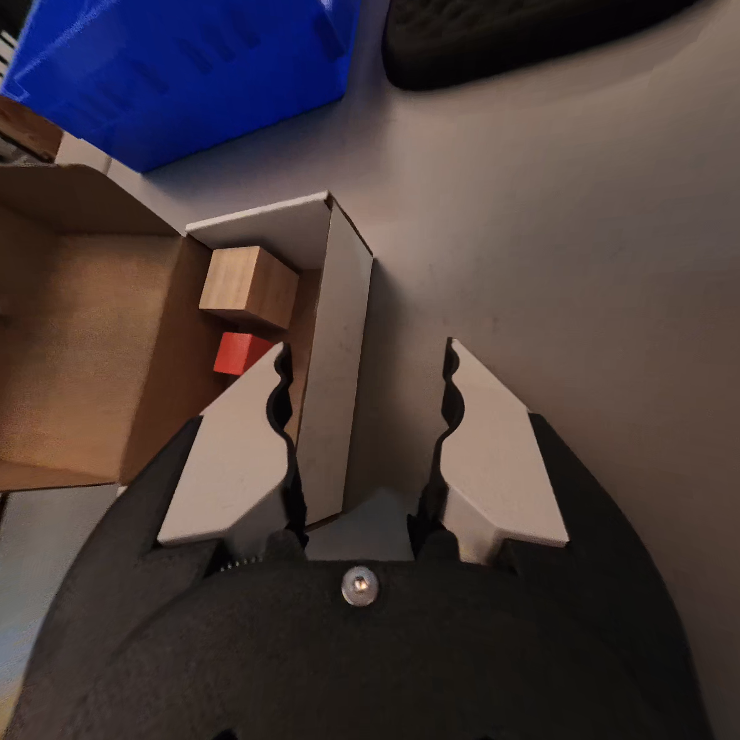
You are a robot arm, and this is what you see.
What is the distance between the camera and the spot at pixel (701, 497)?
roughly 11.3 cm
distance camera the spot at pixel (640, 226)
roughly 13.9 cm
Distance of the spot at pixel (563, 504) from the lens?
roughly 6.6 cm
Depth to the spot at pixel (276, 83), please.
roughly 22.7 cm
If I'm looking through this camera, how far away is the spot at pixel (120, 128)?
roughly 28.2 cm
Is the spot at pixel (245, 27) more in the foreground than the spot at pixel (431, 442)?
nope
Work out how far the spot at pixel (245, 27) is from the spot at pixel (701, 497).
roughly 33.6 cm
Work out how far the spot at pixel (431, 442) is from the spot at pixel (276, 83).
roughly 27.5 cm
